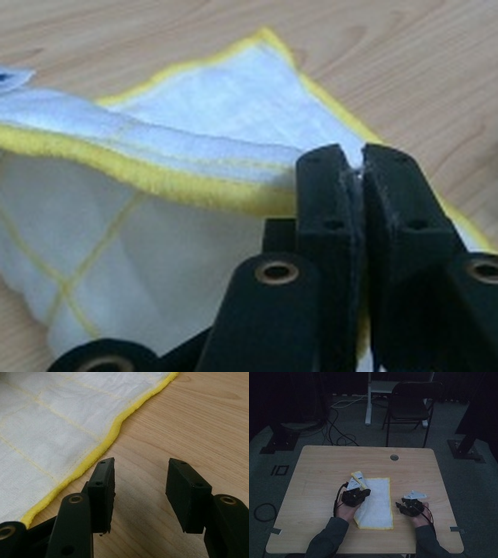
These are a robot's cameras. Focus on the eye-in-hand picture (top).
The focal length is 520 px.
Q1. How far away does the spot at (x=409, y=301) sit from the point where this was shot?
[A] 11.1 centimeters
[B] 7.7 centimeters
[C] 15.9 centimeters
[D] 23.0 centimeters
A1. B

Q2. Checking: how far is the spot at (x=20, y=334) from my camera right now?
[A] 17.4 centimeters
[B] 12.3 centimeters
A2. A

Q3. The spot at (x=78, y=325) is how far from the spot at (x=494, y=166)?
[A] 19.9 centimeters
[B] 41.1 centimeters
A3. A

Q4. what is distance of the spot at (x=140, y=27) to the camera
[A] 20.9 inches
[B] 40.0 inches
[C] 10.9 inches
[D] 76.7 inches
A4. C

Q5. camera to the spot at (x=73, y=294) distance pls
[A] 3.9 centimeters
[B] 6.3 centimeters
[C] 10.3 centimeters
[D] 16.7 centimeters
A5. D

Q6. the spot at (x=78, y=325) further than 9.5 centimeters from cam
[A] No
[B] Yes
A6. B

